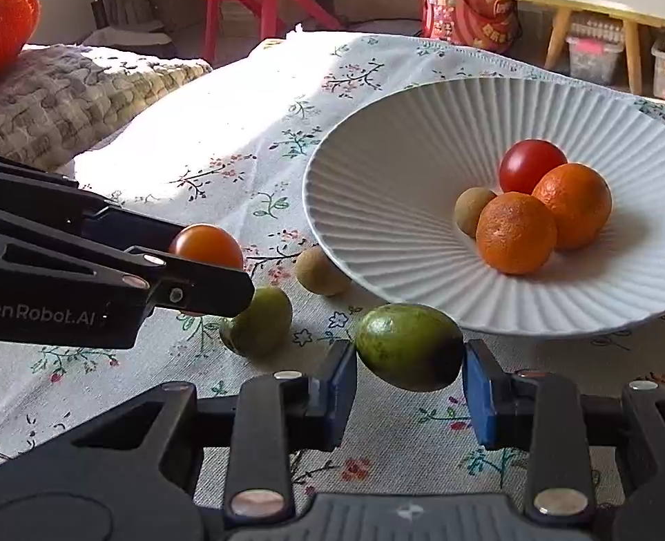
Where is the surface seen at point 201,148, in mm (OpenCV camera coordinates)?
(-101, -90, 373)

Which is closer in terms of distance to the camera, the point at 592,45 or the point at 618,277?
the point at 618,277

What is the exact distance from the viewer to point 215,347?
236mm

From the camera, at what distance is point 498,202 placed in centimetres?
21.6

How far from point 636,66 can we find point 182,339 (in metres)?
1.164

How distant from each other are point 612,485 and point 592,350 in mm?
62

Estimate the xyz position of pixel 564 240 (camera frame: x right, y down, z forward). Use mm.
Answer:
(108, -13, 222)

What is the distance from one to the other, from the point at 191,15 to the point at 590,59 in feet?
5.053

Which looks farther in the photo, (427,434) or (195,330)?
(195,330)

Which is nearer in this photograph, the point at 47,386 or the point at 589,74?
the point at 47,386

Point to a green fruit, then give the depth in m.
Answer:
[410,345], 0.131 m

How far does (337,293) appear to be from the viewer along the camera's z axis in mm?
243

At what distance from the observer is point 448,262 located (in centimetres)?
22.9

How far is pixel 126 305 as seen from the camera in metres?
0.124

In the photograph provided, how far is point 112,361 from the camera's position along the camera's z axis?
23.7 cm

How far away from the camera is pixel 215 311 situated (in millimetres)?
178

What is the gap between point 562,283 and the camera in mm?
207

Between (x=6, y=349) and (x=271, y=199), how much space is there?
0.186 m
